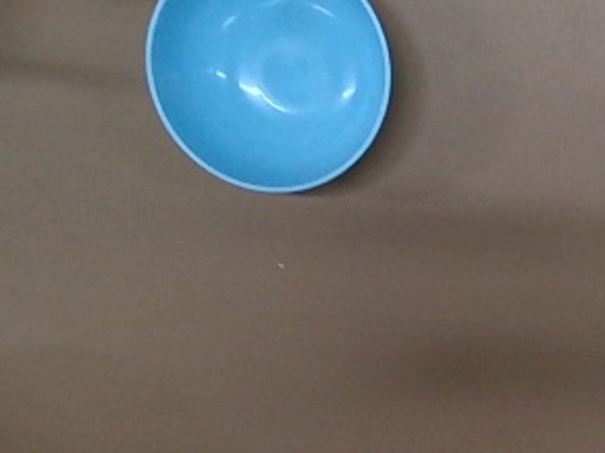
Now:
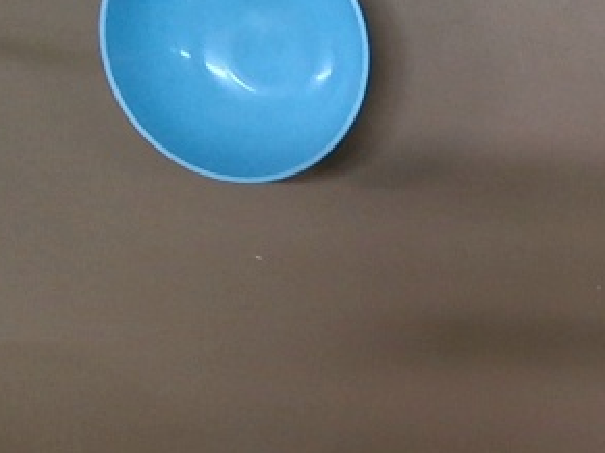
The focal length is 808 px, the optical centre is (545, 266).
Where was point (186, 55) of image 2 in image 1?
[221, 75]
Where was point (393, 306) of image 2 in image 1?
[408, 312]
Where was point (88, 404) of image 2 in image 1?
[117, 404]
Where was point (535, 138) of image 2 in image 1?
[541, 154]
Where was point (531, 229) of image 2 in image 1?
[537, 240]
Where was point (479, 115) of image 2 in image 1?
[490, 133]
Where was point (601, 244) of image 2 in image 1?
[603, 253]
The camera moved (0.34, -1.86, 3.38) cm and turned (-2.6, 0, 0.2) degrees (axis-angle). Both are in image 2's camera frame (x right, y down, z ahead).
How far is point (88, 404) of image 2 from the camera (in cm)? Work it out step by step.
Match in image 1: (117, 404)
Lens distortion: small
Without the rotation = (117, 404) rotated by (2.6, 0, -0.2) degrees = (120, 368)
Disparity in y = 368 - 404 = -36 px
Pixels from centre = 368 - 266 = 102 px
Depth = (focal length * move down - pixels from centre * move ahead) / disparity = (808 * (-1.86) - 102 * 3.38) / (-36) = (-1502.88 - 344.76) / (-36) = -1847.64 / (-36) = 51.3 cm
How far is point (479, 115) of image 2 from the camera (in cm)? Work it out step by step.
Match in image 1: (490, 133)
Lens distortion: small
Without the rotation = (490, 133) rotated by (2.6, 0, -0.2) degrees = (489, 95)
Disparity in y = 95 - 115 = -20 px
Pixels from centre = 95 - 266 = -171 px
Depth = (focal length * move down - pixels from centre * move ahead) / disparity = (808 * (-1.86) - (-171) * 3.38) / (-20) = (-1502.88 - (-577.98)) / (-20) = -924.9 / (-20) = 46.2 cm
